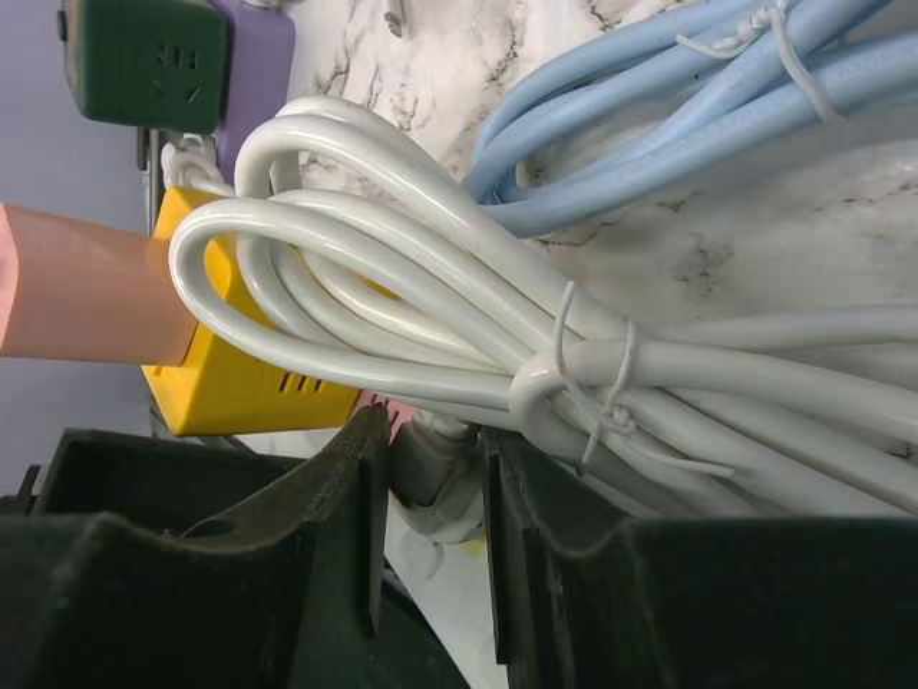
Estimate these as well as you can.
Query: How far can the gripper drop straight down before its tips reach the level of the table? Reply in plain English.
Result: The drop is 47 millimeters.
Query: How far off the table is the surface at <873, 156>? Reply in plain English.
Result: It's 0 millimeters up.
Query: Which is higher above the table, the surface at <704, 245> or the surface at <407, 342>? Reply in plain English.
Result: The surface at <407, 342> is higher.
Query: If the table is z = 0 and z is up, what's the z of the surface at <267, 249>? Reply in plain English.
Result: It's 90 millimeters up.
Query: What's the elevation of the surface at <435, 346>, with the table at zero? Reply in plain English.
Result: It's 67 millimeters up.
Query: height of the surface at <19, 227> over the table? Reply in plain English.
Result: It's 128 millimeters up.
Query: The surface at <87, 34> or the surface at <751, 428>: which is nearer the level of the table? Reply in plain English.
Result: It's the surface at <751, 428>.
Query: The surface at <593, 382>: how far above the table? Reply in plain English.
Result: It's 57 millimeters up.
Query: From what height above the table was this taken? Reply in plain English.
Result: The camera is at 136 millimeters.
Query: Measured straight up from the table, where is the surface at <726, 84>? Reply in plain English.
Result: It's 44 millimeters up.
